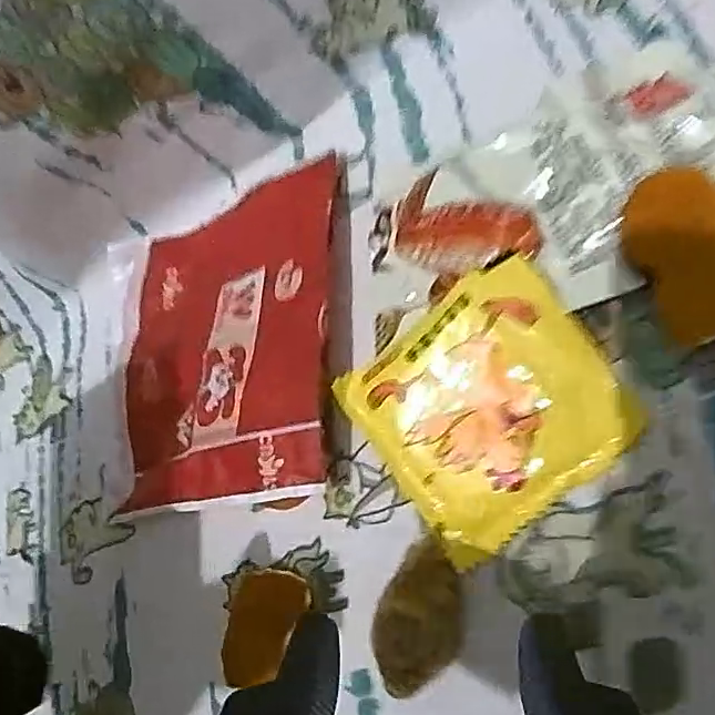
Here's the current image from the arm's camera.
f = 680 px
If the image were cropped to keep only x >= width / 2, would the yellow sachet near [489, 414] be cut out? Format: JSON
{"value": "no"}
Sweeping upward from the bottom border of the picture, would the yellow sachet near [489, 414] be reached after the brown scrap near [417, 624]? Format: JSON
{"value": "yes"}
